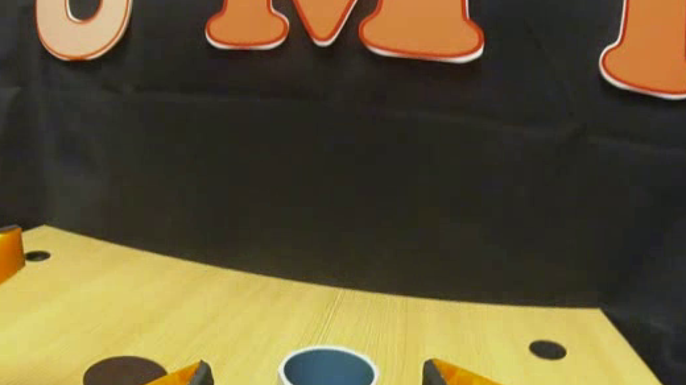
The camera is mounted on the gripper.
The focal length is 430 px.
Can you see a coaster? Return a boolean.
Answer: True
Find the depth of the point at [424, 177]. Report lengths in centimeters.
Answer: Estimated at 58.3 centimeters.
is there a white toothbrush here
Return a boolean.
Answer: False
